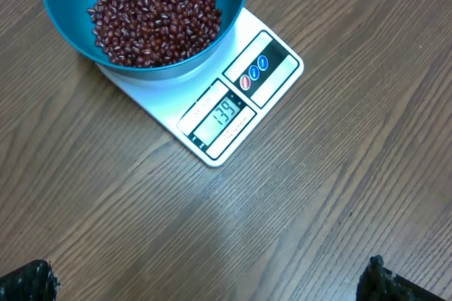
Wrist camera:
fingers to the display forward along the gripper's axis: 24.7 cm
the display side relative to gripper (left/right): Right
